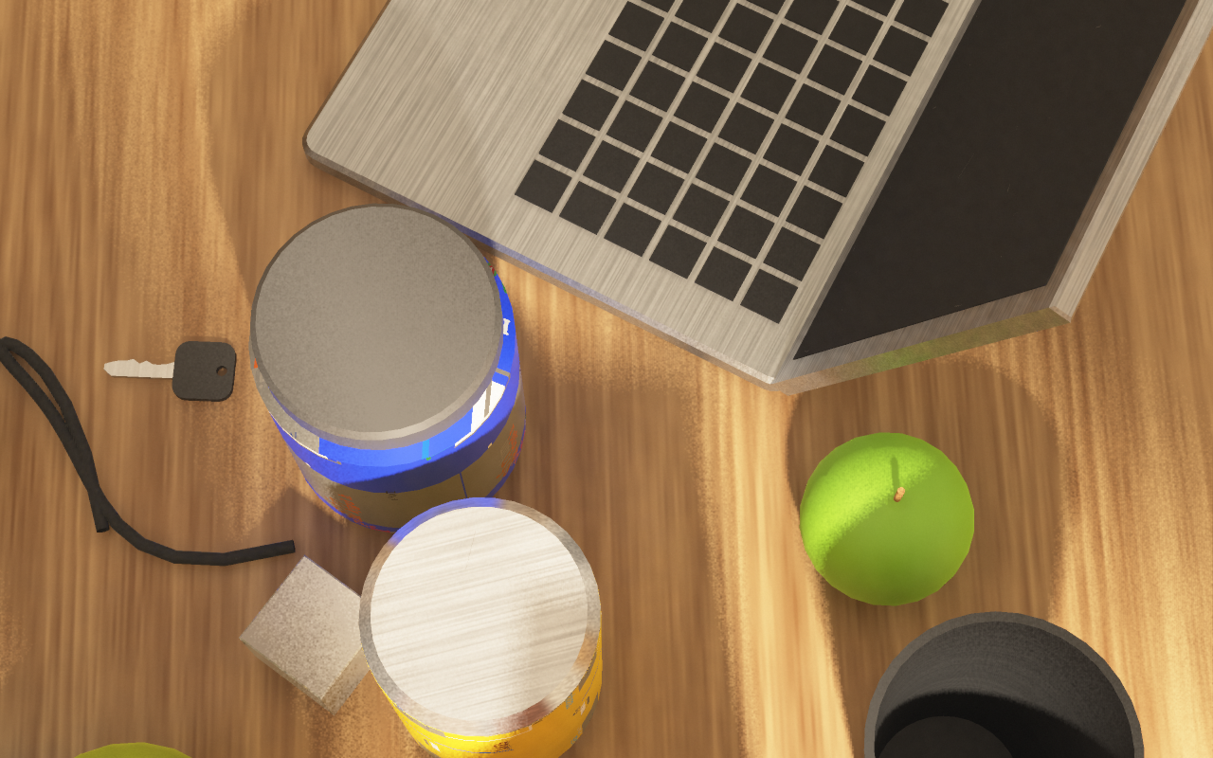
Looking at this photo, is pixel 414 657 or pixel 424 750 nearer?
pixel 414 657

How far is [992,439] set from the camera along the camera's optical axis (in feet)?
2.455

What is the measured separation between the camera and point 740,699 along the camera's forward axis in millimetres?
719

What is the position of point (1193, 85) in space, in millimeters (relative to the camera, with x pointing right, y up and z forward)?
(229, 114, 793)

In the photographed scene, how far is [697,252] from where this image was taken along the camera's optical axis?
2.484 feet

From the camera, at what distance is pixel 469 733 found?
60.9 cm

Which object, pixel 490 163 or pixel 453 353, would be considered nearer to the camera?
pixel 453 353

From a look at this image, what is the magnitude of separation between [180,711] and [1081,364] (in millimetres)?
352

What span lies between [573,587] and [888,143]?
246 mm

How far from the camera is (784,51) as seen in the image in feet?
2.569

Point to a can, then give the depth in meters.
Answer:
(484, 631), 0.615 meters

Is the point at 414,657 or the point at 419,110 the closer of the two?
the point at 414,657

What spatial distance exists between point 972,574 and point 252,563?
0.260 m

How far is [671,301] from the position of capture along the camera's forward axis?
752 millimetres

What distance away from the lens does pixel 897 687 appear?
0.637 meters

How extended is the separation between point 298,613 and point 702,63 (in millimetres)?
262

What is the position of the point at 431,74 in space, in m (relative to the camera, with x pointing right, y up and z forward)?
(-0.067, 0.117, 0.781)

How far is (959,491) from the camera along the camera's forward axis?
694mm
